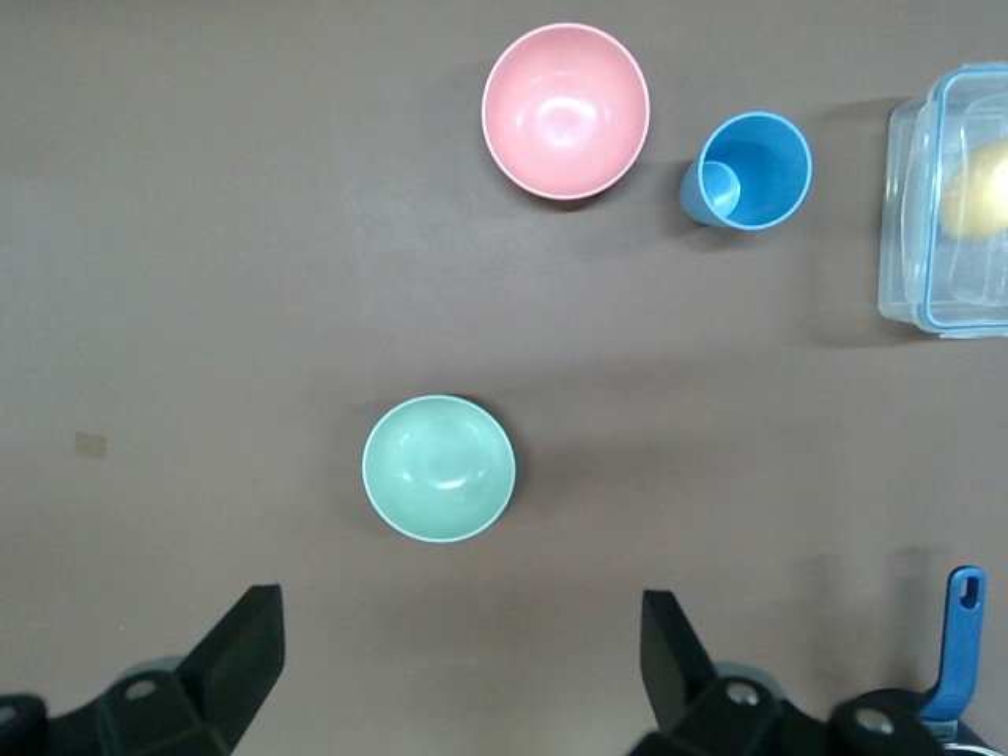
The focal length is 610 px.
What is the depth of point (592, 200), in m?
0.551
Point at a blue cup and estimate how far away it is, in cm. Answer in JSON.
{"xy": [747, 180], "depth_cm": 53.0}
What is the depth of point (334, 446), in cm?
59.0
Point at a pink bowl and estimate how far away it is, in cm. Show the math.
Location: (564, 95)
Edges: (482, 111), (649, 111)
Size in pixels = 649 - 482 = 167 px
True size ≈ 13.7 cm
Distance = focal length * true size / size in pixels = 610 * 13.7 / 167 = 50.0 cm
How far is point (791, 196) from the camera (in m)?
0.460
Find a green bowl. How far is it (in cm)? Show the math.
Location: (438, 457)
Edges: (385, 415), (492, 522)
Size in pixels = sqrt((492 - 385)^2 + (522 - 415)^2) = 151 px
True size ≈ 14.0 cm
Distance = focal length * true size / size in pixels = 610 * 14.0 / 151 = 56.6 cm
